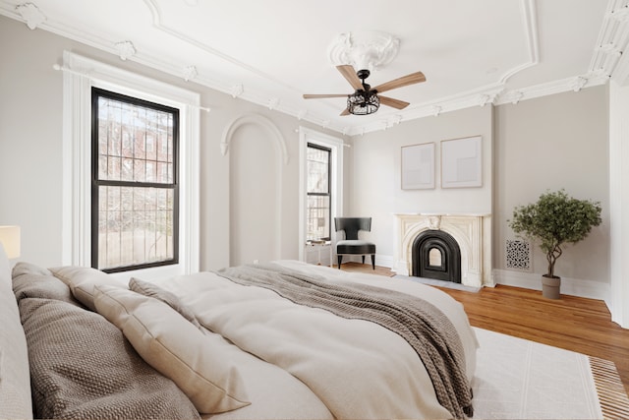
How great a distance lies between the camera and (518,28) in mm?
2793

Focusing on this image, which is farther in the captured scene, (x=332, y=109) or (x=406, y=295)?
(x=332, y=109)

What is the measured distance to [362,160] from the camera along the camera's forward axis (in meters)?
5.95

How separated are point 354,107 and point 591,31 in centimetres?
236

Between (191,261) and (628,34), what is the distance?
4926mm

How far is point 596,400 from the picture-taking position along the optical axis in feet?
5.77

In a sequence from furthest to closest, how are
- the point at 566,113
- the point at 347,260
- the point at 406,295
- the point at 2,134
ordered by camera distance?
the point at 347,260
the point at 566,113
the point at 2,134
the point at 406,295

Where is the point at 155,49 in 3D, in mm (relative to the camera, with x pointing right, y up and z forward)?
(-1719, 1735, 3139)

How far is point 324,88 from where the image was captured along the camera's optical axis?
4.14 metres

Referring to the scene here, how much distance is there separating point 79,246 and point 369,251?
3856 millimetres

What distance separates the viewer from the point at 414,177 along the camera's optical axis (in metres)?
5.12

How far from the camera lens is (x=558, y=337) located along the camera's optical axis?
259 cm

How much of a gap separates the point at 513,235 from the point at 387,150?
250 centimetres

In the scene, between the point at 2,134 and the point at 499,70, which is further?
the point at 499,70

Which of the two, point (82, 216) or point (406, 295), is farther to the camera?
point (82, 216)

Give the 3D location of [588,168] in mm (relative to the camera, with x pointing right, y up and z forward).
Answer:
(3575, 539, 3785)

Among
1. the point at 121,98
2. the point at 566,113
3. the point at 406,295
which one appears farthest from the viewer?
the point at 566,113

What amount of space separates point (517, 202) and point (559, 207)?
80cm

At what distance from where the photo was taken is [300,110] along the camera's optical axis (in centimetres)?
484

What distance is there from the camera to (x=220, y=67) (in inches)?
138

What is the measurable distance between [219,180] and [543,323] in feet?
13.0

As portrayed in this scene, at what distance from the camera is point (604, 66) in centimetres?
337

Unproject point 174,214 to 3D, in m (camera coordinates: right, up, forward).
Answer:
(-1.74, -0.06, 3.59)
